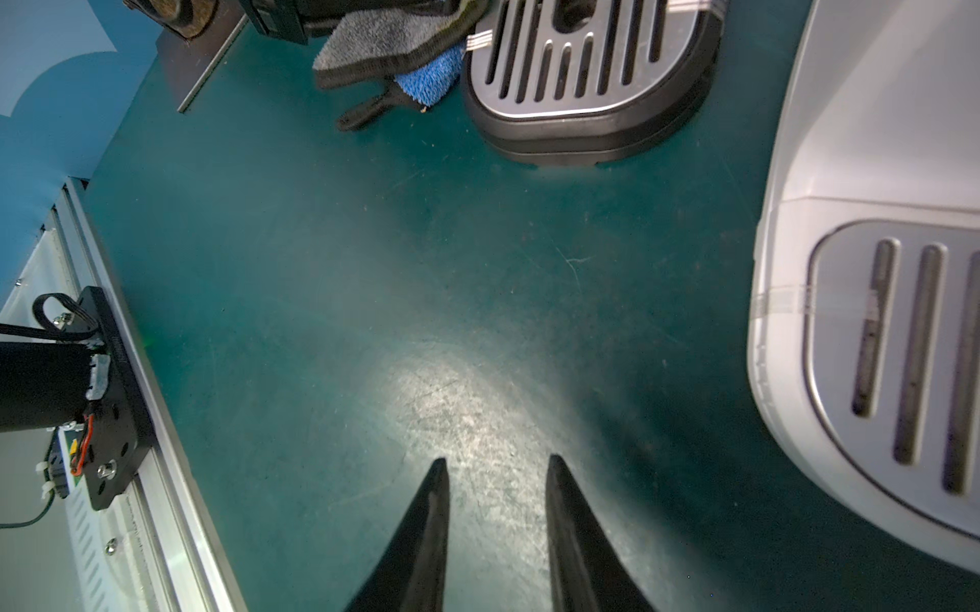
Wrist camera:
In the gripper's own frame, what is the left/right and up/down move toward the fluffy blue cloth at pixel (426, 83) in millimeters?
Left by 37 mm / up by 102 mm
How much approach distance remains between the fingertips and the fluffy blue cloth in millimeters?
164 mm
